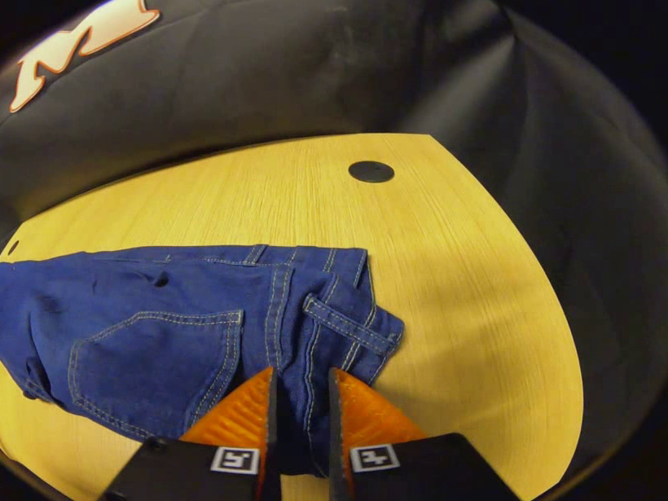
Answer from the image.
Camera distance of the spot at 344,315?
~16.1 cm

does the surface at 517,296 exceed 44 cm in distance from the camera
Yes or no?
No

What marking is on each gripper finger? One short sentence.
Each finger has a small black-and-white square marker tag.

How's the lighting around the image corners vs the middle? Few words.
Dark corners, brighter middle

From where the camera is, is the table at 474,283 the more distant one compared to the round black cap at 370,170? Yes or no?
No

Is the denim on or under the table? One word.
On

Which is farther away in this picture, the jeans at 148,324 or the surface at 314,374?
The jeans at 148,324

